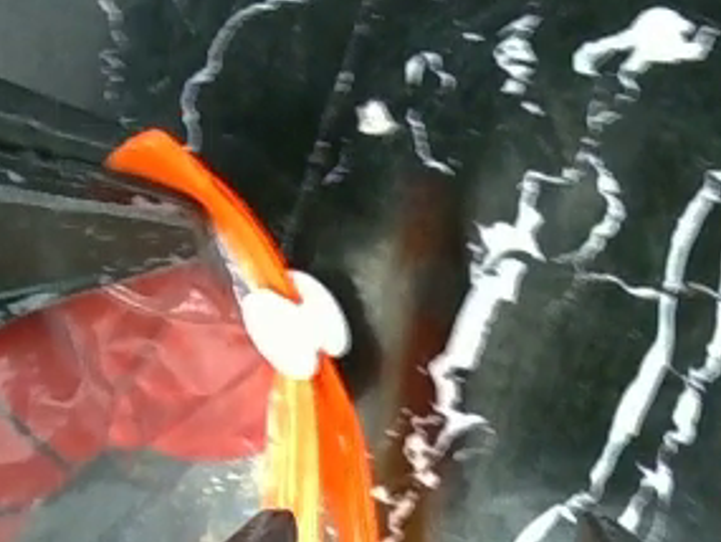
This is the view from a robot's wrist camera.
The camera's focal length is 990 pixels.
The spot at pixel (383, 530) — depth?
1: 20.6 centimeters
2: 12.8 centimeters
1
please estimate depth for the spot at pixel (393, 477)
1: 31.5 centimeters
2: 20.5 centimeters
2
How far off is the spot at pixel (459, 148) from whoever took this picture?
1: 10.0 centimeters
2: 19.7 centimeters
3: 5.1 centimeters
2
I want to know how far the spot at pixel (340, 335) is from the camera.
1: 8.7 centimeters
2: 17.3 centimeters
2
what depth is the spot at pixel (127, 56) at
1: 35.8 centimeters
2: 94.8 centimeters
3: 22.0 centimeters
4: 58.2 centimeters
3
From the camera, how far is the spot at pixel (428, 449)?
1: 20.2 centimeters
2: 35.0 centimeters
1
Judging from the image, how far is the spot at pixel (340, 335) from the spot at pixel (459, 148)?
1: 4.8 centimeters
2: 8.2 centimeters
1
